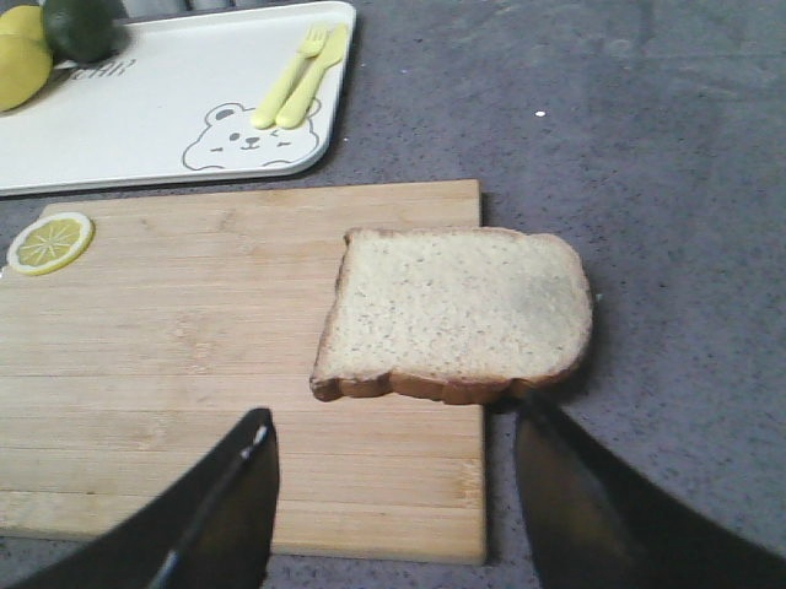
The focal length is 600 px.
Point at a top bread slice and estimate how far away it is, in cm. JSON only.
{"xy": [457, 315], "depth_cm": 31.5}
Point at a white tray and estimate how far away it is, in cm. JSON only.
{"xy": [160, 113], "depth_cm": 55.4}
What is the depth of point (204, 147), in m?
0.508
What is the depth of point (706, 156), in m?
0.405
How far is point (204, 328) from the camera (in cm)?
35.9
